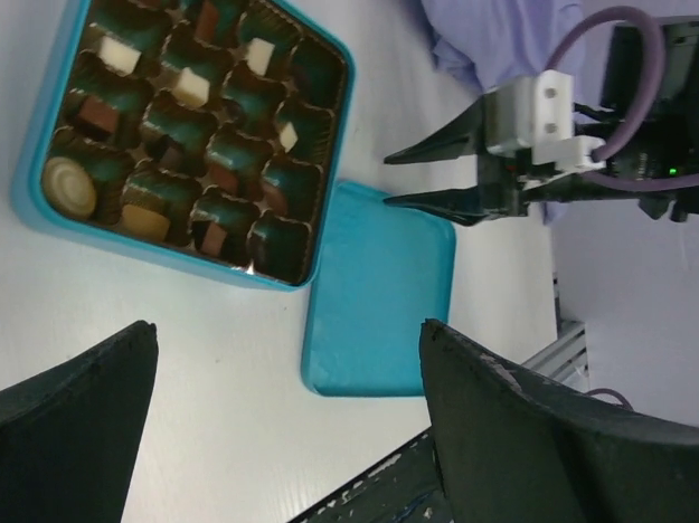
Query: Would you say the white block at pixel (122, 58) is less than 38 centimetres from the gripper's fingertips? Return a boolean.
Result: True
Query: fingers to the dark chocolate at pixel (98, 115) how far
In centimeters, please.
Result: 18.0
